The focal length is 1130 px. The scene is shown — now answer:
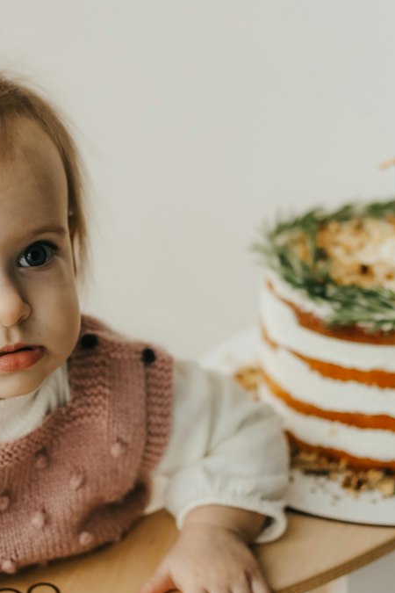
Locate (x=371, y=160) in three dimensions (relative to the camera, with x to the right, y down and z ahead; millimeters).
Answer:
(295, -232, 1925)

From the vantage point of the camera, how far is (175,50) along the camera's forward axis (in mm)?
1670

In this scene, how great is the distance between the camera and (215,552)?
2.88 ft

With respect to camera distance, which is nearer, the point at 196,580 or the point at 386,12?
the point at 196,580

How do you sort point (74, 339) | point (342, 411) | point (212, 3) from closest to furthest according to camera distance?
point (74, 339)
point (342, 411)
point (212, 3)

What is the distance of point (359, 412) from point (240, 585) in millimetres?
224

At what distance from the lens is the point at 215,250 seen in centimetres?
185

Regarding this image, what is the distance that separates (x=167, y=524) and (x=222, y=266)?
3.02 feet

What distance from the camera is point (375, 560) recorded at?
37.3 inches

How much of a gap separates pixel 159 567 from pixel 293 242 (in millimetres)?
362

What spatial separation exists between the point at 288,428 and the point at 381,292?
0.57 ft

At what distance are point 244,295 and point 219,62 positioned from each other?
41 cm

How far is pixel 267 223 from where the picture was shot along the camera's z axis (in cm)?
113

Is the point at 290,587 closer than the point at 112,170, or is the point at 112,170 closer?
the point at 290,587

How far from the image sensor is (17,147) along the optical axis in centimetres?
78

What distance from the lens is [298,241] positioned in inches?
43.8

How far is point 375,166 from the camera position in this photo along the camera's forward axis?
6.35 ft

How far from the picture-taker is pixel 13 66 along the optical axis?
1417mm

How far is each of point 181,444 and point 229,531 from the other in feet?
0.28

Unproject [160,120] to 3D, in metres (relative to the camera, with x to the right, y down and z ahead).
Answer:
(-0.06, -0.27, 1.70)

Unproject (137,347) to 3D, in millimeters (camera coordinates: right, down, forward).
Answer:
(-50, 42, 943)

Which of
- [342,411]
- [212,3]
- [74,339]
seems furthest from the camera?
[212,3]

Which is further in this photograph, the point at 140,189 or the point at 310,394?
the point at 140,189
